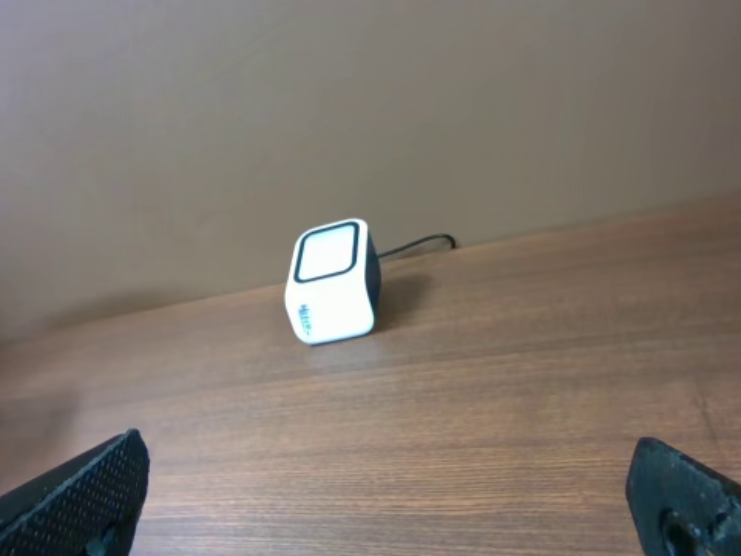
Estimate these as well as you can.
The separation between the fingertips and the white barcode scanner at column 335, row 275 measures 42.1 cm.
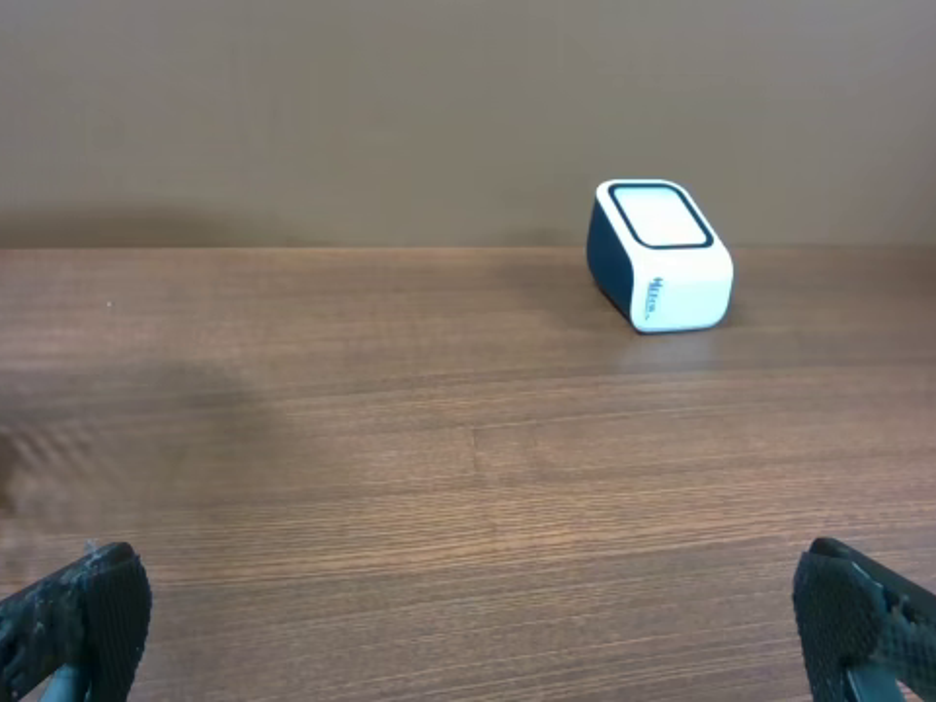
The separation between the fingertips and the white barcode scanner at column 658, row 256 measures 42.1 cm.
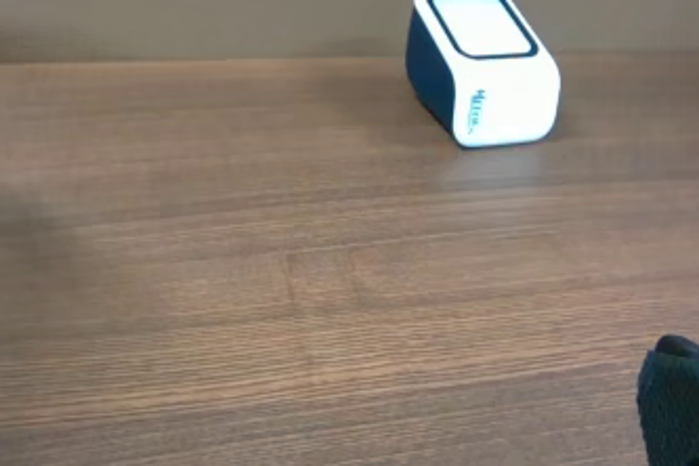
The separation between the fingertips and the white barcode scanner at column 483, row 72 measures 42.3 cm.
